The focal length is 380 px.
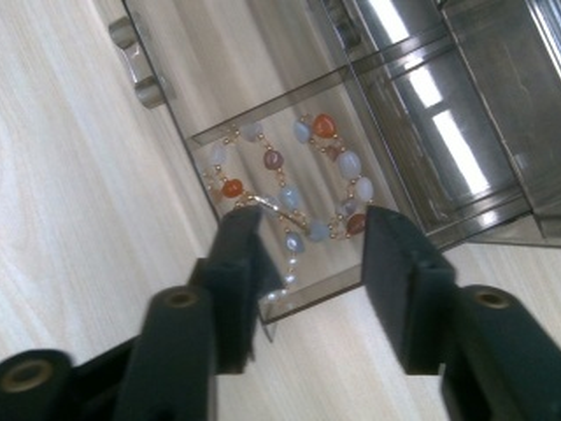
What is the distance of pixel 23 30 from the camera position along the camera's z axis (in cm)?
18.2

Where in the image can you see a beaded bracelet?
(290, 199)

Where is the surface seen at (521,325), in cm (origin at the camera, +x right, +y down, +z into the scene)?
(3.9, 1.9, 6.2)

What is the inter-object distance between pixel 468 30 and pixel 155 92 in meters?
0.110

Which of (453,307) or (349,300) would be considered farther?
(349,300)

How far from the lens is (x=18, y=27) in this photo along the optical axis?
18.2cm

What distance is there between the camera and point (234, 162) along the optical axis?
0.151 metres

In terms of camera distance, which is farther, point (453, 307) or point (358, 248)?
point (358, 248)

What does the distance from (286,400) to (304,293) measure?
0.070 m

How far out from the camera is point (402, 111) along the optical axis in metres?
0.155

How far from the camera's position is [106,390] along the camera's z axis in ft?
0.207

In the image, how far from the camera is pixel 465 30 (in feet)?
0.407

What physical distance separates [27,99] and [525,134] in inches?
8.21

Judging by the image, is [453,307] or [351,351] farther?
[351,351]

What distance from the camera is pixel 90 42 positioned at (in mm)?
184

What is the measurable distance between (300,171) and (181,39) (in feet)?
0.316

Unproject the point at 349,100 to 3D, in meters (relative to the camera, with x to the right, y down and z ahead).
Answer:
(0.028, -0.044, 0.154)

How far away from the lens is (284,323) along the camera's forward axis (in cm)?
18.7
